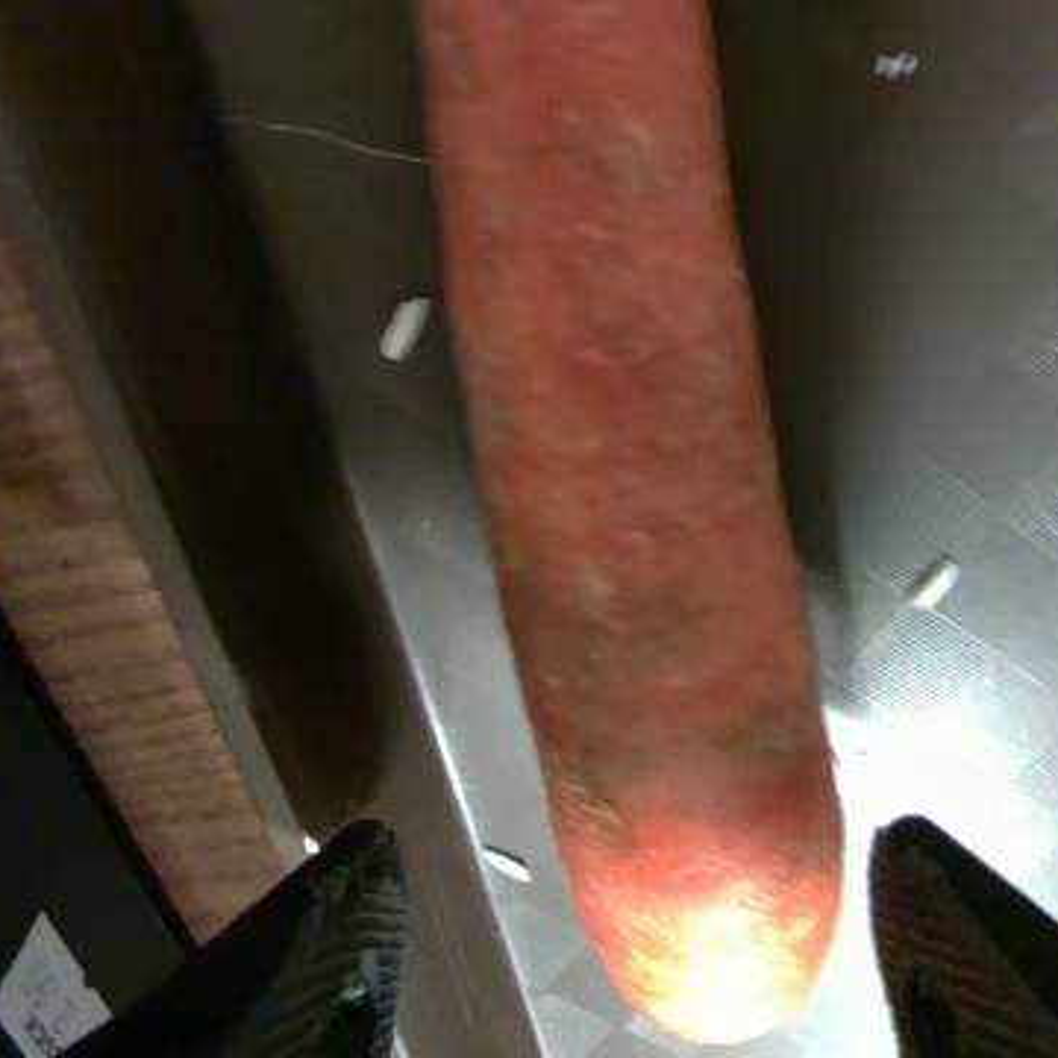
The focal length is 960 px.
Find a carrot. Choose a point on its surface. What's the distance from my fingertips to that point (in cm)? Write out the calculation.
Where the fingertips would meet: at (629, 867), depth ≈ 9.5 cm
Carrot: at (603, 310), depth ≈ 6.7 cm
Ahead = object depth − fingertip depth = 6.7 − 9.5 = -2.8 cm
Right of the fingertips ≈ -0.2 cm
Down from the fingertips ≈ -4.9 cm
Straight-line distance = √(ahead² + right² + down²) = √((-2.8)² + (-0.2)² + (-4.9)²) = 5.6 cm
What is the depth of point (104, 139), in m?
0.083
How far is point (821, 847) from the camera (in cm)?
8.8
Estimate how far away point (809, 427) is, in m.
0.093
